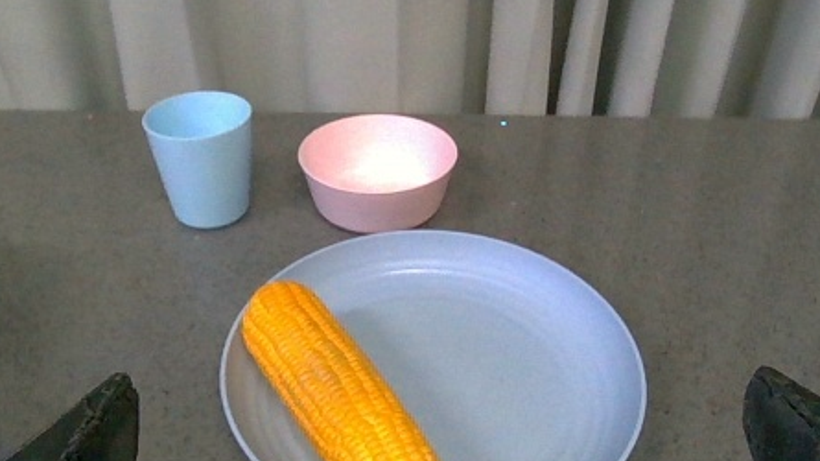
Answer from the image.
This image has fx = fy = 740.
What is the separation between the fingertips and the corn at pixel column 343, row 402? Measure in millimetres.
About 250 millimetres.
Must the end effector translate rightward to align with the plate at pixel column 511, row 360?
Yes.
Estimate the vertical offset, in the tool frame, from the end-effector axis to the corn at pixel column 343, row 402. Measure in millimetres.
Down by 173 millimetres.
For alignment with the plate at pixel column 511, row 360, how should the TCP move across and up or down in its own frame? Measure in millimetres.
Right by 68 millimetres and down by 212 millimetres.
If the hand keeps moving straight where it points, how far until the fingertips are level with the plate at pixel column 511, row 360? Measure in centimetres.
About 25.5 centimetres.
